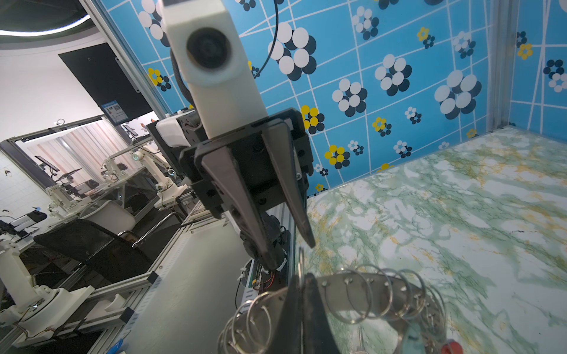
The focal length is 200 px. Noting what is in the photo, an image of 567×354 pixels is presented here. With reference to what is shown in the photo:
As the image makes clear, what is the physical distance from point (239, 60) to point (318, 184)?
0.69 meters

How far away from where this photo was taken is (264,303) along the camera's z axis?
114mm

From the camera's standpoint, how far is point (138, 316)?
0.56 m

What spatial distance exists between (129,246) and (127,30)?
1281 millimetres

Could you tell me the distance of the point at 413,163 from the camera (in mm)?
643

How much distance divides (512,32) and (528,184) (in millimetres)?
409

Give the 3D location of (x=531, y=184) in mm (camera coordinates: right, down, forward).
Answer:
(500, 27, 426)

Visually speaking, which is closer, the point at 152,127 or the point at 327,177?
the point at 152,127

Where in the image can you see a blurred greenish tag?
(409, 337)

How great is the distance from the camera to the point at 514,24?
1.737 feet

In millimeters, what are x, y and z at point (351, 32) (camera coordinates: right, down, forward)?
(149, -377, 572)

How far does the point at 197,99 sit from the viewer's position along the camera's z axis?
13.0 centimetres

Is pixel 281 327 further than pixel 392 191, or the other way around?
pixel 392 191

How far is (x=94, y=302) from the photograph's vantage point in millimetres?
697

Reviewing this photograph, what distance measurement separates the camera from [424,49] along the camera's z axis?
23.21 inches

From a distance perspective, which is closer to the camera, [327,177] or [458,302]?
[458,302]

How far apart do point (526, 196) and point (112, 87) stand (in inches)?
48.13

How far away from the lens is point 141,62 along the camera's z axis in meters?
0.61
